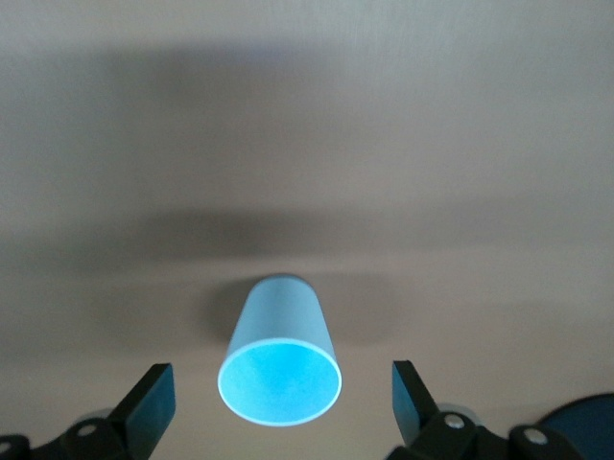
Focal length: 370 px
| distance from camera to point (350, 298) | 12 inches. |
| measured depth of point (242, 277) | 11 inches. |
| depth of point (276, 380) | 11 inches. |
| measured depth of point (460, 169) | 10 inches. |
